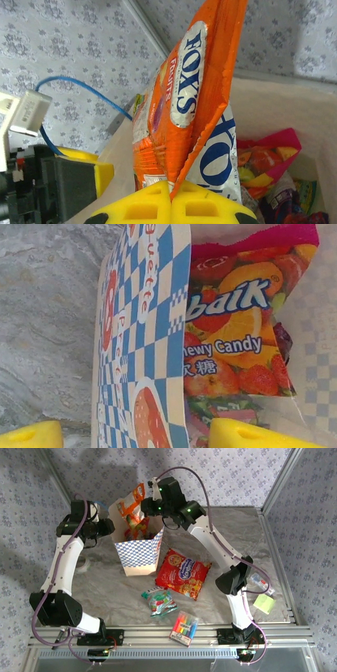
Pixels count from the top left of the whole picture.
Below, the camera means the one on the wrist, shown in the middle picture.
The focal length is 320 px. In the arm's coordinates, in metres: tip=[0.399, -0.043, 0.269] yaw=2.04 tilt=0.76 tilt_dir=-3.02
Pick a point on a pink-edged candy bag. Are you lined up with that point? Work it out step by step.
Pink-edged candy bag: at (248, 316)
Going straight down, the gripper lands at: (59, 412)
Error right in the picture ≈ 0.103 m
Error up in the picture ≈ 0.064 m
Picture right, in the arm's axes = (cos(yaw), sin(yaw)) = (cos(2.04), sin(2.04)) = (-0.452, 0.892)
Picture up, in the arm's axes = (-sin(yaw), cos(yaw)) = (-0.892, -0.452)
Move = error right · picture right + error up · picture up = 0.103 · (-0.452, 0.892) + 0.064 · (-0.892, -0.452) = (-0.104, 0.063) m
Goal = tip + move = (0.399, -0.043) + (-0.104, 0.063) = (0.295, 0.020) m
Distance to move = √((-0.104)² + 0.063²) = 0.122 m
Lined up (within 0.02 m)? 0.122 ≥ 0.02, so no
